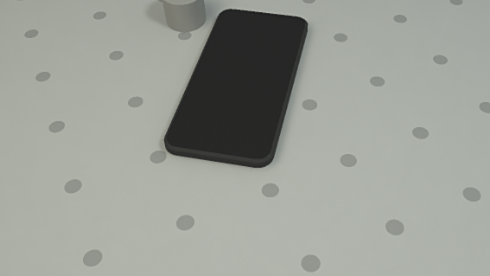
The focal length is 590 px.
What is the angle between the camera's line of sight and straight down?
41°
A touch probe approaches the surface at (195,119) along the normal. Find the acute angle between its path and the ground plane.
90°
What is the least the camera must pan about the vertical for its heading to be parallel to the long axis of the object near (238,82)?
17°
